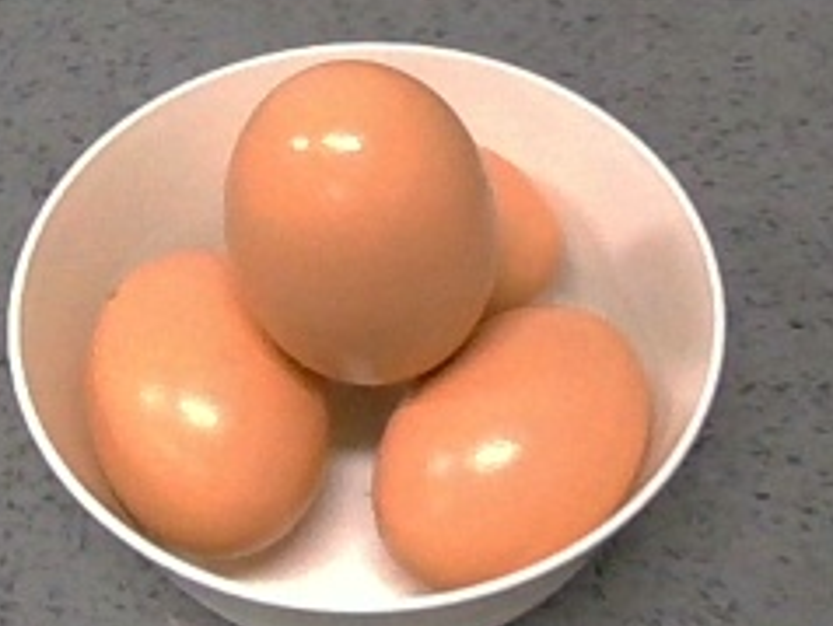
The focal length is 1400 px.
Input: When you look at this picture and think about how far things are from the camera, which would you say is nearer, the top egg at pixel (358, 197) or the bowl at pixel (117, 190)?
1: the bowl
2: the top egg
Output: 2
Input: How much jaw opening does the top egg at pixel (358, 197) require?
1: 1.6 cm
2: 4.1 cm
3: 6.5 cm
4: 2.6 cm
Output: 2
